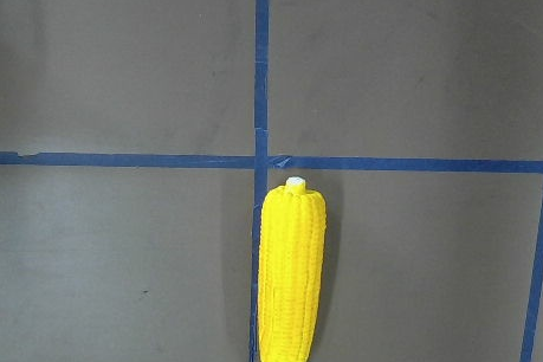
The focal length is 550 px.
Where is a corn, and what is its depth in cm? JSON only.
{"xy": [293, 213], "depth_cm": 39.8}
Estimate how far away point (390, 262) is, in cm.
45.8
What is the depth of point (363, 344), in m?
0.473
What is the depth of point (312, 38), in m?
0.418
